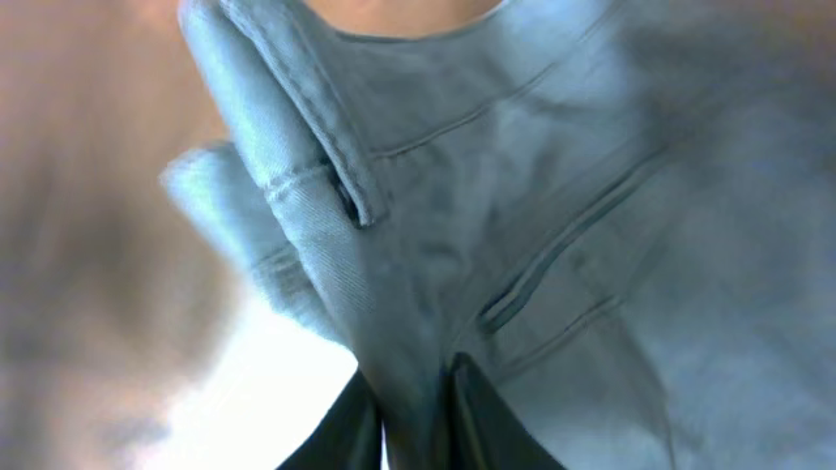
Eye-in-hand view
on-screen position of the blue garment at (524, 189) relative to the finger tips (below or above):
above
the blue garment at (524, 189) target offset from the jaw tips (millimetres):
51 right, 7 up, 119 forward
